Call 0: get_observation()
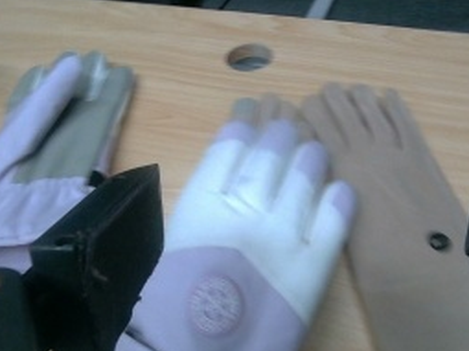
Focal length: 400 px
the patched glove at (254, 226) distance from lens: 23.2 centimeters.
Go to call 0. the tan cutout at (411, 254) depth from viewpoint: 24.2 centimeters.
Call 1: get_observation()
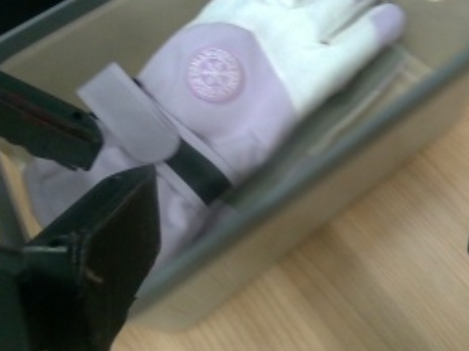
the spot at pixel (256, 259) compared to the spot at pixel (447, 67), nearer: The spot at pixel (447, 67).
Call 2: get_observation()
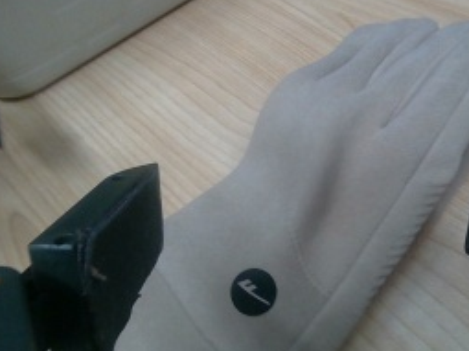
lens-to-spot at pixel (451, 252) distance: 15.2 centimeters.
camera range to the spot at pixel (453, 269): 14.8 centimeters.
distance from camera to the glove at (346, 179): 15.3 centimeters.
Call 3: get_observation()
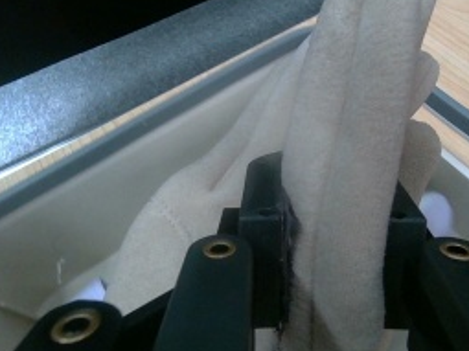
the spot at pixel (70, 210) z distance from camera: 21.9 centimeters.
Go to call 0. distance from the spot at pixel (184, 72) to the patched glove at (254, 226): 23.6 centimeters.
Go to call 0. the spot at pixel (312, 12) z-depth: 152.9 centimeters.
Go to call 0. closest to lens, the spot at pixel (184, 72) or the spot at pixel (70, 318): The spot at pixel (70, 318).
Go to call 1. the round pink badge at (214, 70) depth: 21.2 centimeters.
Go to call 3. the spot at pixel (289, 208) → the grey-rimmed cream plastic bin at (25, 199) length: 16.3 centimeters.
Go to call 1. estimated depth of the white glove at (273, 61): 21.5 centimeters.
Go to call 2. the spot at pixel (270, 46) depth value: 25.2 centimeters.
